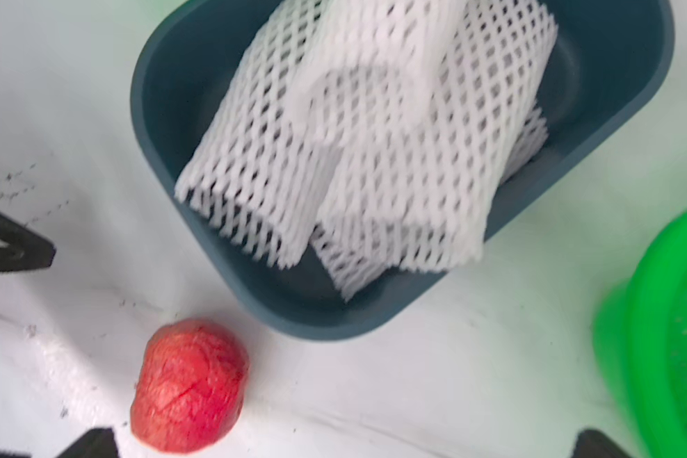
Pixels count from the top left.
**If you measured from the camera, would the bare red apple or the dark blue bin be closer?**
the bare red apple

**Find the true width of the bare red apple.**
roughly 4.7 cm

